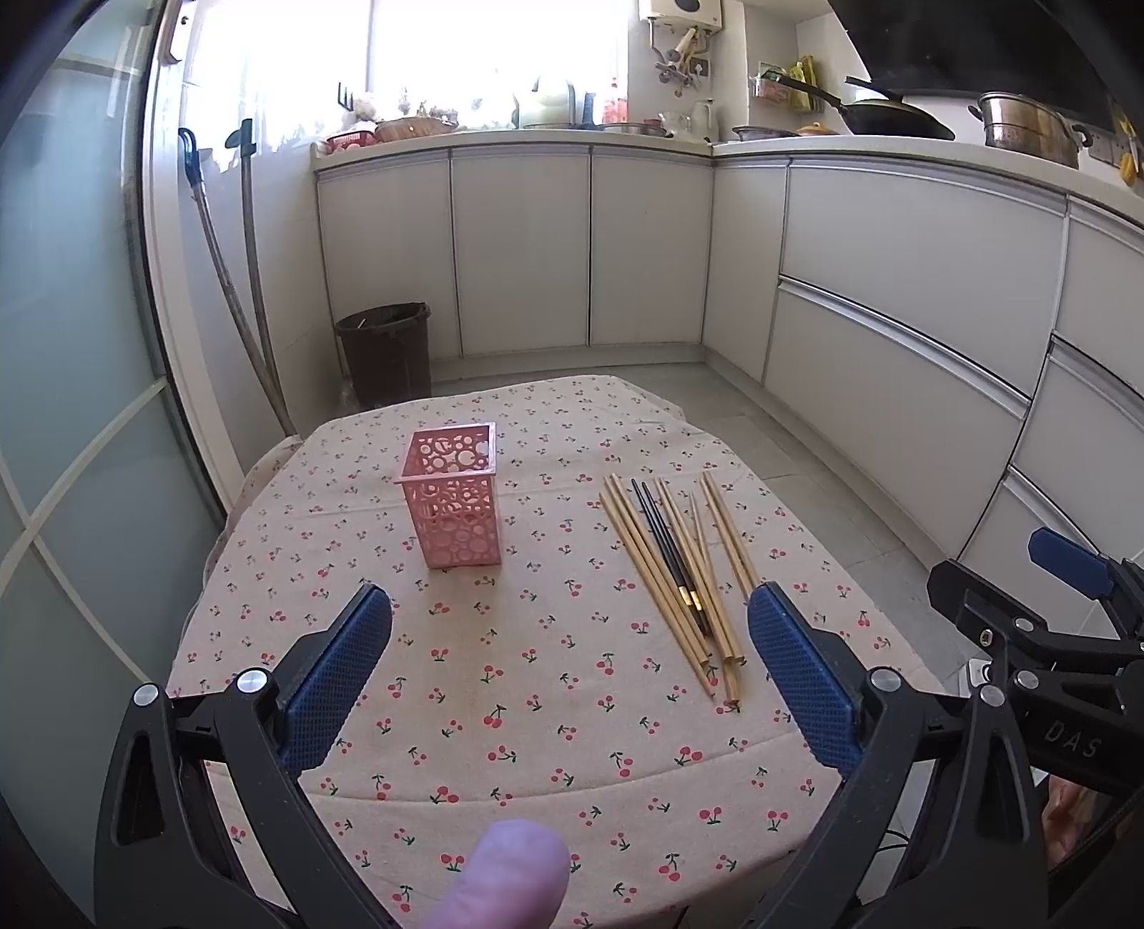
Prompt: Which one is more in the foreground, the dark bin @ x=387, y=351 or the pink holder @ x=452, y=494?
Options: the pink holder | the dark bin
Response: the pink holder

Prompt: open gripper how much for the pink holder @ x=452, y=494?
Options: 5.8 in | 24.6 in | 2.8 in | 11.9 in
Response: 2.8 in

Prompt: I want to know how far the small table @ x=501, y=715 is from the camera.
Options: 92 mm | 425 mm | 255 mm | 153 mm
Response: 255 mm

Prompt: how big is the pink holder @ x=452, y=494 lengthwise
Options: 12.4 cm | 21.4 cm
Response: 12.4 cm

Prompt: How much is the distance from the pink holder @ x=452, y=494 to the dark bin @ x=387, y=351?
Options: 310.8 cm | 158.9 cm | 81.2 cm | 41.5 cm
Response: 81.2 cm

